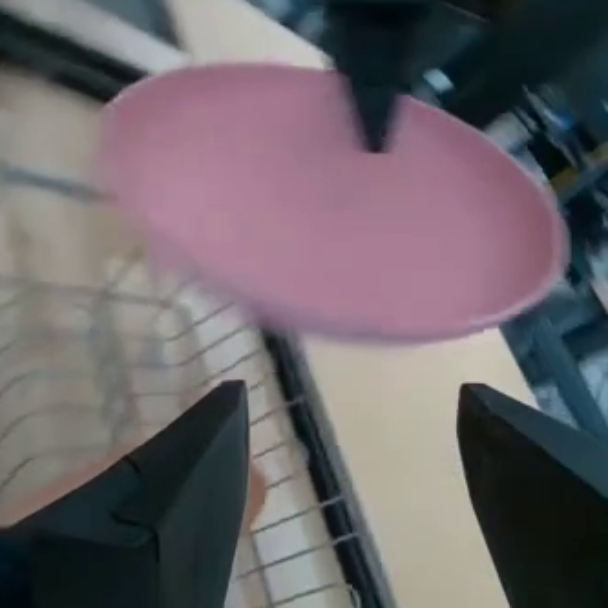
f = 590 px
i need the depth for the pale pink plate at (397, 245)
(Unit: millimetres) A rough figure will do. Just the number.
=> 247
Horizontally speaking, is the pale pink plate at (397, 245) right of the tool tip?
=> yes
